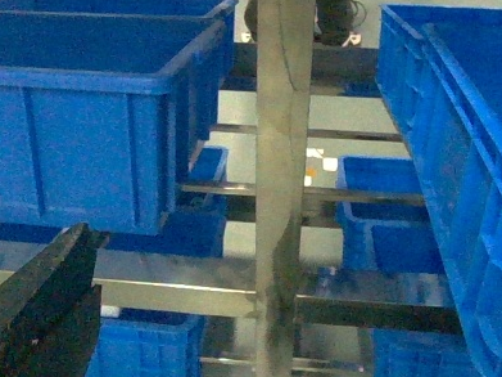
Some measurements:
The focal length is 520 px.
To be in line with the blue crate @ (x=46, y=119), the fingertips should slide 21 cm left.
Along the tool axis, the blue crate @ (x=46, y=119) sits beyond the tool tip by 35 cm.
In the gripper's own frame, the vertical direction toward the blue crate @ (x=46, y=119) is down.
